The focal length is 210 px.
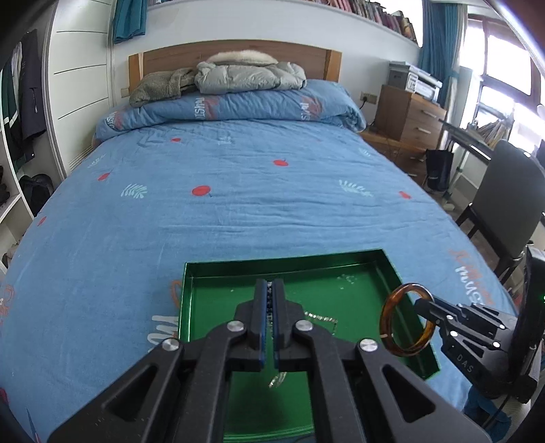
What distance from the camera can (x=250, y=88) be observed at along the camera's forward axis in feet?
2.875

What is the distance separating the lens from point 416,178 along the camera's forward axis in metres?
1.516

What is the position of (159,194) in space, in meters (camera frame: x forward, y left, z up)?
(0.426, 0.251, 0.079)

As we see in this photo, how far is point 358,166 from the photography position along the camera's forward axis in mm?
636

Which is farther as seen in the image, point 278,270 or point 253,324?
point 278,270

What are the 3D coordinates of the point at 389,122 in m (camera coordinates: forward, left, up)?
(1.354, -0.987, 0.880)

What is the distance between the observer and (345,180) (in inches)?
21.49

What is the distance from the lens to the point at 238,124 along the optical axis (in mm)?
880

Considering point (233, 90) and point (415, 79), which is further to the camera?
point (415, 79)

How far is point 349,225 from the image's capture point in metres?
0.401

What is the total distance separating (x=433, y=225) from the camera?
1.420 ft

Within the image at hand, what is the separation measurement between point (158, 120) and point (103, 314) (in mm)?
1010

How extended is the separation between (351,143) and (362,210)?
0.551 meters

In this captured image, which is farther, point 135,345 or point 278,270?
point 278,270

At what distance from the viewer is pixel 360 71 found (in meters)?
1.219

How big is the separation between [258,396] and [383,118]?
6.405ft

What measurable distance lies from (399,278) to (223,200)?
356mm
